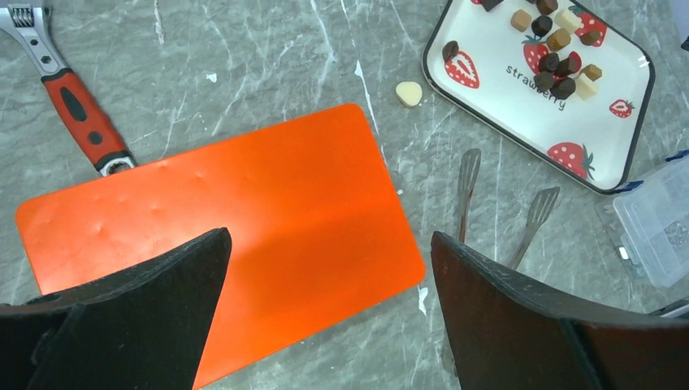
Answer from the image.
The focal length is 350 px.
estimated depth of the point at (339, 212) - 0.344 m.
depth to the point at (415, 79) - 0.465 m.
the point at (50, 177) camera depth - 0.349 m.
closest to lens, the point at (280, 369) or the point at (513, 119) - The point at (280, 369).
